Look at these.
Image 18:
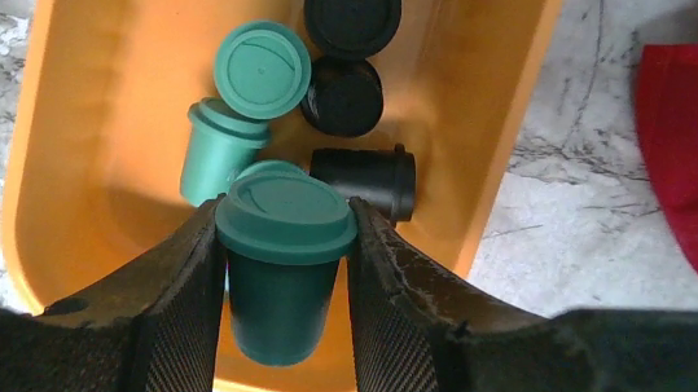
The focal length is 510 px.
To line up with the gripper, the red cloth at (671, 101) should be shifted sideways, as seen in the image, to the left.
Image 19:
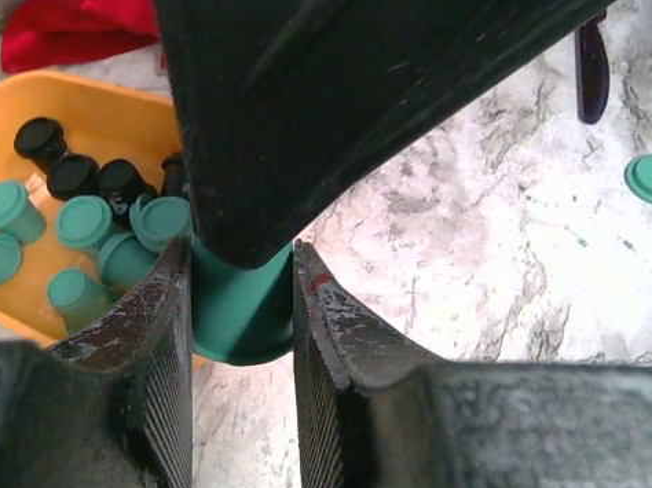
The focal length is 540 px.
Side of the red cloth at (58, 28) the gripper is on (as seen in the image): right
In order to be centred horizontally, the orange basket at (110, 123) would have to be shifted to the right.
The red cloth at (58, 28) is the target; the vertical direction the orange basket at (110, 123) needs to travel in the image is up.
